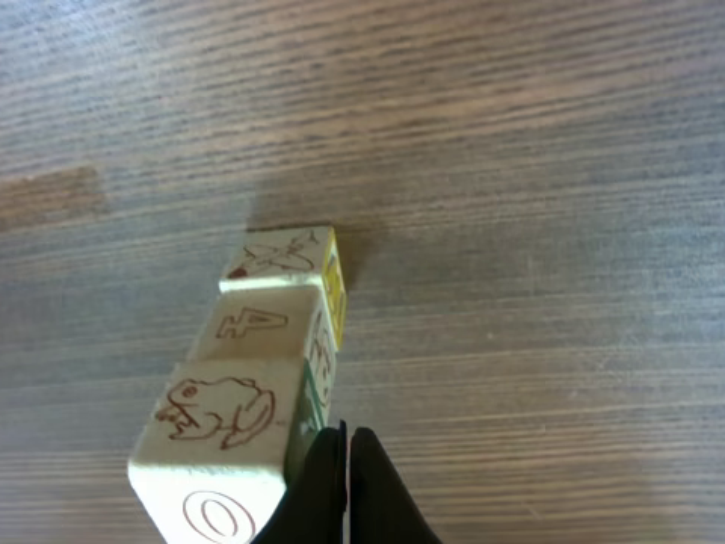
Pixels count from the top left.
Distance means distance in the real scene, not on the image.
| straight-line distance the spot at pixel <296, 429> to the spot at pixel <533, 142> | 10.1 cm |
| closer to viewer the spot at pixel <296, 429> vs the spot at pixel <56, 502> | the spot at pixel <296, 429> |
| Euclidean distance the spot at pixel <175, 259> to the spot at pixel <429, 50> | 10.7 cm |
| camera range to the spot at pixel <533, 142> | 14.0 cm |
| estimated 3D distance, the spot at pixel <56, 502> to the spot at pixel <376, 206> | 25.9 cm |
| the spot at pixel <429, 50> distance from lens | 12.8 cm |
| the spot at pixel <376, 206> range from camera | 15.4 cm |
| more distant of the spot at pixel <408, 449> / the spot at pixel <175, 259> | the spot at pixel <408, 449> |
